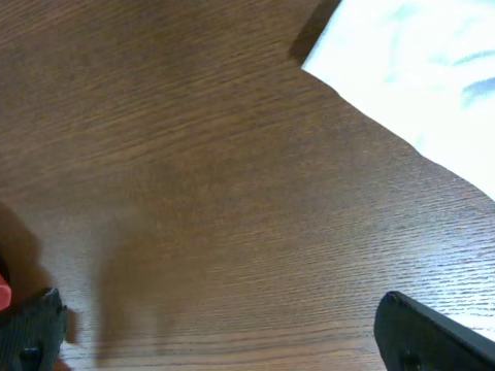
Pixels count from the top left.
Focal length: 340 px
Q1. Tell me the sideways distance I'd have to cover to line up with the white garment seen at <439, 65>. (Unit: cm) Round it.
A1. Something like 11 cm right.

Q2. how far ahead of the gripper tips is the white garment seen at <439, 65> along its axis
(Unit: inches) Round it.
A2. I'd say 4 in.

